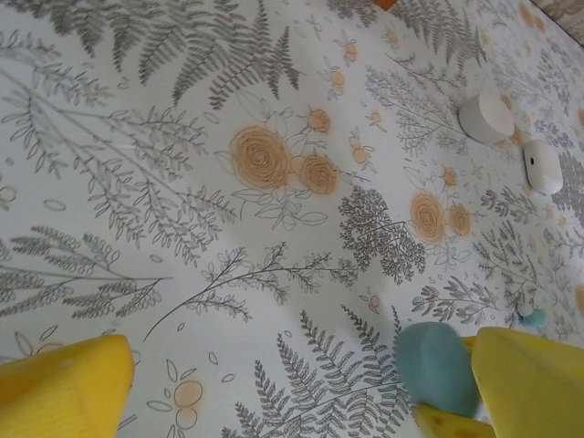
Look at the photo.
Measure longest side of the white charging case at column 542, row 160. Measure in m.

0.060 m.

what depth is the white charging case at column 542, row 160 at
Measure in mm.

379 mm.

